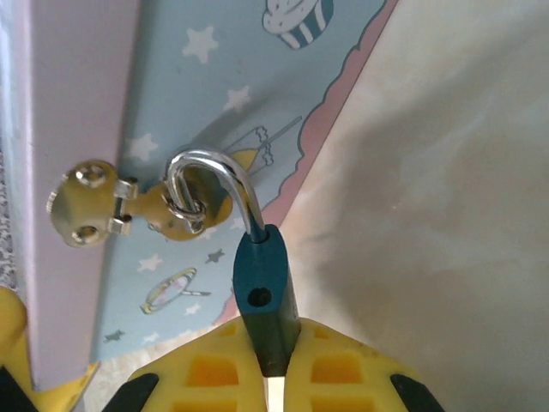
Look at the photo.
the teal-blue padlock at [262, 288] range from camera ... 6.9 cm
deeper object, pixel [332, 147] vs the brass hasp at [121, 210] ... pixel [332, 147]
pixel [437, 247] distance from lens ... 7.8 cm
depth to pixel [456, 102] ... 7.3 cm
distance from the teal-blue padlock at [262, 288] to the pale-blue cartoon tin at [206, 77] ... 4.4 cm
